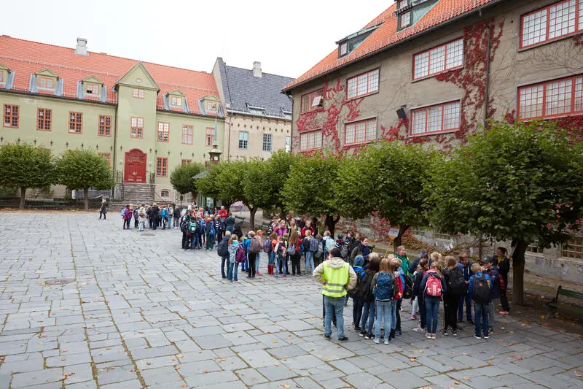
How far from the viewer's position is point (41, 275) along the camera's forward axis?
43.2 feet

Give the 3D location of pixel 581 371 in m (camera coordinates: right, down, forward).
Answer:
(5.24, 3.20, 7.46)

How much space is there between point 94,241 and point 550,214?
63.2 ft

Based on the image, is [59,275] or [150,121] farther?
[150,121]

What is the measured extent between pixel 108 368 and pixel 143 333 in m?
1.68

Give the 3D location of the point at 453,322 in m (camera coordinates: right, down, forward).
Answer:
(3.67, 2.90, 9.34)

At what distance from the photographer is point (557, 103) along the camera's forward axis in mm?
15312

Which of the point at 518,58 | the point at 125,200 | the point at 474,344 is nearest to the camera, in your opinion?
the point at 474,344

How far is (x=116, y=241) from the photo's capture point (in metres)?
20.9

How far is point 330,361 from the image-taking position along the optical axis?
742 cm

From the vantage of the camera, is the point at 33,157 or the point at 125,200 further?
the point at 125,200

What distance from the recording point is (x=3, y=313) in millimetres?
9375

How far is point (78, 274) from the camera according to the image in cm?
1352

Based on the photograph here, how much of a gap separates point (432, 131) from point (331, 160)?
531 cm

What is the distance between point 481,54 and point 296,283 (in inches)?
506

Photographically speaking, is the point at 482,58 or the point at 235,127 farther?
the point at 235,127

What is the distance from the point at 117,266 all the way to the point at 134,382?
9.59 metres

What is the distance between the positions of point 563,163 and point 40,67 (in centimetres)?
4879

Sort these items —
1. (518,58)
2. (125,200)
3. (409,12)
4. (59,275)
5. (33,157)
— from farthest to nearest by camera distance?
(125,200), (33,157), (409,12), (518,58), (59,275)

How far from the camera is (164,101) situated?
48750 millimetres

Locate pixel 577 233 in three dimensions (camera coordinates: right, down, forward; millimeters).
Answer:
(10406, 1432, 15023)

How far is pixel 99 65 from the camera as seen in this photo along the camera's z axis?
47.4m

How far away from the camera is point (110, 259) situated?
16344 mm
